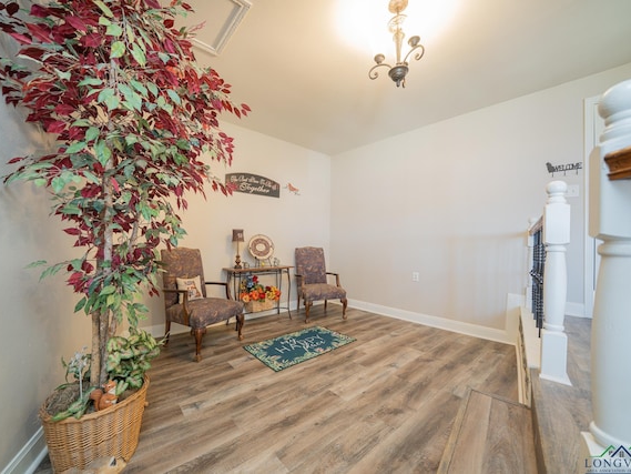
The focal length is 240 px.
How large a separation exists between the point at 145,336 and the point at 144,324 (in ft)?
5.28

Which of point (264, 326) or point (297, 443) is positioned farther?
point (264, 326)

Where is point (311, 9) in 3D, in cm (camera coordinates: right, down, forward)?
(-4, -157, 169)

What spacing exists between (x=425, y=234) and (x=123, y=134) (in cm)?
338

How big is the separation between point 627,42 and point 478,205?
1.59m

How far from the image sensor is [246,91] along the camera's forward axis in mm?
2611

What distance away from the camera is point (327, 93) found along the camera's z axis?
2683 millimetres

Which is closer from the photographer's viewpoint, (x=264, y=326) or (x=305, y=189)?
(x=264, y=326)

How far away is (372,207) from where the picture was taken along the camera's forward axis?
159 inches

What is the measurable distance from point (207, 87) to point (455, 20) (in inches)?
72.4

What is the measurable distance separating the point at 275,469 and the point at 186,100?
186 centimetres

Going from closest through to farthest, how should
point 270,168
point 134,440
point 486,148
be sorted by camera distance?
point 134,440 → point 486,148 → point 270,168

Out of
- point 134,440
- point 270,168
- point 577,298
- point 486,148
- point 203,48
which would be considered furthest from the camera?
point 270,168

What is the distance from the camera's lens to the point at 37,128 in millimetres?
1212

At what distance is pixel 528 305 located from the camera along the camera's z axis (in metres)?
2.55

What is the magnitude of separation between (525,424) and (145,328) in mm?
3202

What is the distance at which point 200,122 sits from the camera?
48.2 inches

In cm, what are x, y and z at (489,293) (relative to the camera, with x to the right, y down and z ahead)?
(197, 64, 291)

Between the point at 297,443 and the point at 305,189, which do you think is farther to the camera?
the point at 305,189

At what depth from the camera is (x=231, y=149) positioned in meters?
1.33

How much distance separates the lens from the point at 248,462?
121 centimetres

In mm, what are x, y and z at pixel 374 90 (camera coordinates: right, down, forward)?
(610, -1558, 2636)

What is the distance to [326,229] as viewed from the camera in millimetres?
4614
